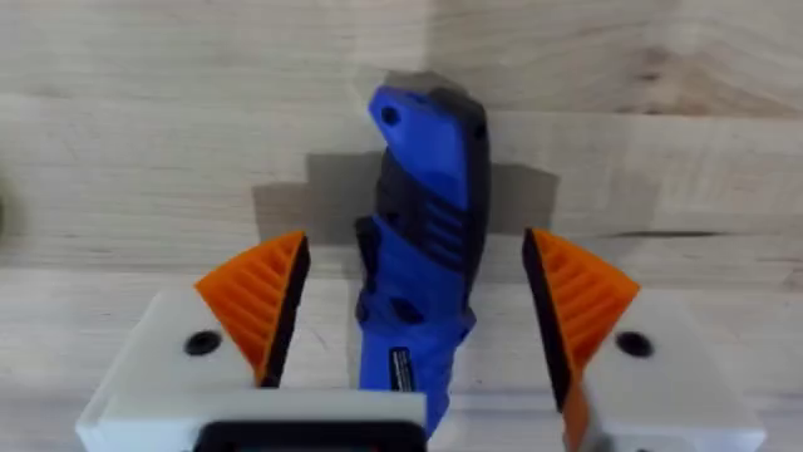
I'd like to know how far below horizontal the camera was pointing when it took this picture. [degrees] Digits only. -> 59
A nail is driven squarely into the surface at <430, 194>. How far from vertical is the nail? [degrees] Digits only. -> 5
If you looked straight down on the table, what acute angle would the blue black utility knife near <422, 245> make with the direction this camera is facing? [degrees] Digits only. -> 1
